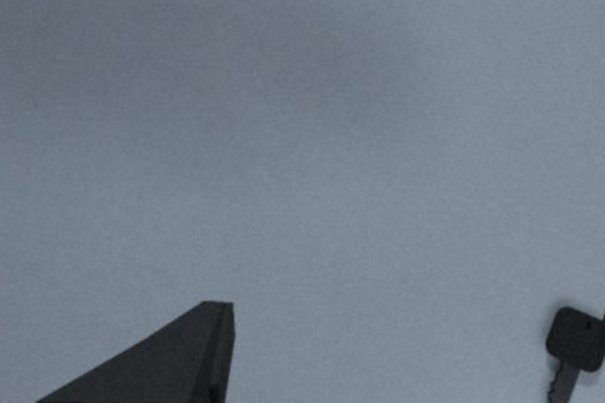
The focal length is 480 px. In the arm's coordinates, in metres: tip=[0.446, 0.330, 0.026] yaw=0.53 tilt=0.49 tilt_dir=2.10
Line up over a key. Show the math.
Key: at (572, 352)
Where the gripper would land: (374, 281)
Gap right in the image ≈ 0.074 m
Gap up in the image ≈ -0.027 m
Image right, in the arm's axes = (cos(yaw), sin(yaw)) = (cos(0.53), sin(0.53)) = (0.863, 0.506)
Image up, in the arm's axes = (-sin(yaw), cos(yaw)) = (-0.506, 0.863)
Move = gap right · image right + gap up · image up = 0.074 · (0.863, 0.506) + (-0.027) · (-0.506, 0.863) = (0.078, 0.014) m
Goal = tip + move = (0.446, 0.330) + (0.078, 0.014) = (0.524, 0.344) m
Length of the move = √(0.078² + 0.014²) = 0.079 m
Lined up to begin with (within 0.02 m)? 0.079 ≥ 0.02, so no
